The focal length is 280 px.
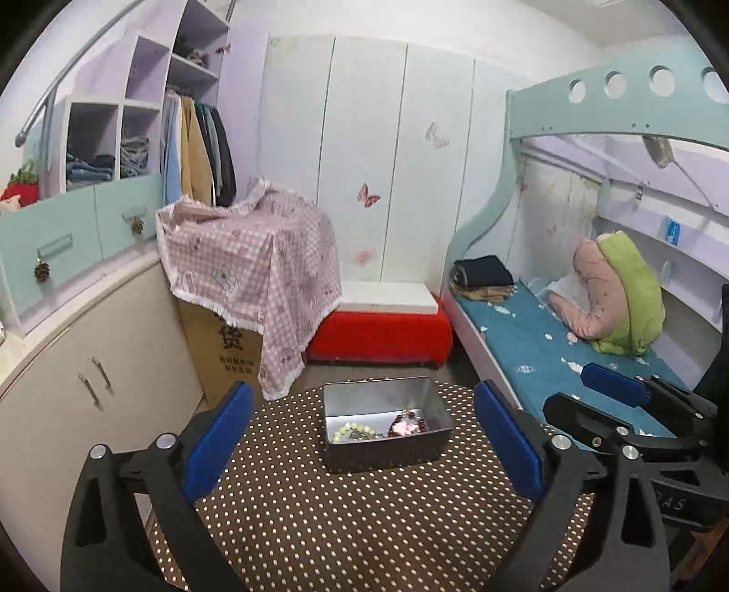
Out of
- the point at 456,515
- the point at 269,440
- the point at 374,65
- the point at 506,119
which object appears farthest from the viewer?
the point at 506,119

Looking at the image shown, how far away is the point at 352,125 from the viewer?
1281 mm

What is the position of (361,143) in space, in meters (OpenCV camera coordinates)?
(-0.023, -0.864, 1.330)

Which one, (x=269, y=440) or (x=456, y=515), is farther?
(x=269, y=440)

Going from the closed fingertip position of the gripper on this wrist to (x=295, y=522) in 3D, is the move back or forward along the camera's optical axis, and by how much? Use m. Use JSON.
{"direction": "forward", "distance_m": 0.096}

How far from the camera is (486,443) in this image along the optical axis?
13.16 inches

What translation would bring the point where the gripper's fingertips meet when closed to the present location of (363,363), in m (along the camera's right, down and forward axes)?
(-0.012, 0.297, 1.464)

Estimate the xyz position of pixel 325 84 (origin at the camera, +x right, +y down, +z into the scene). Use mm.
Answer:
(-213, -1181, 1158)

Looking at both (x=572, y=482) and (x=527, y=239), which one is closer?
(x=572, y=482)

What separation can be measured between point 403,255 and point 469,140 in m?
0.80

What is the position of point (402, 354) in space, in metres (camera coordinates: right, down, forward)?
(0.194, 0.260, 1.495)

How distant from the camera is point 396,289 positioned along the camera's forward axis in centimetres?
158.8

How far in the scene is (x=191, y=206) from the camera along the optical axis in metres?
0.84

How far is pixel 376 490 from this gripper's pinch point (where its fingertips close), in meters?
0.23

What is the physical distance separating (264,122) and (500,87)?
1.37m

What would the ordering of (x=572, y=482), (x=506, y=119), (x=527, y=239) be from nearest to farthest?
1. (x=572, y=482)
2. (x=506, y=119)
3. (x=527, y=239)

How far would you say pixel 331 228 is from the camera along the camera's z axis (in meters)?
1.42

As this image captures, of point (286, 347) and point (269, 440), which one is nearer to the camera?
point (269, 440)

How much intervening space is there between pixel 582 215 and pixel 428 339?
1.44 m

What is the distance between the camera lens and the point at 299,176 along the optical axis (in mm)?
1391

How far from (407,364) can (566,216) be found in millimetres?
1466

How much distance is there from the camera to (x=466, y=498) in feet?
0.85

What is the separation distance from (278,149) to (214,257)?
85.1cm

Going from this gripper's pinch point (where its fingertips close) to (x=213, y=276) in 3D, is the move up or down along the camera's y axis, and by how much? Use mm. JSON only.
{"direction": "up", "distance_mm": 131}

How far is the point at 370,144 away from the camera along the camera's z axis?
4.377 ft

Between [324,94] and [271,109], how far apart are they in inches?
11.76

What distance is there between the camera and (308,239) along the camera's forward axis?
119.7cm
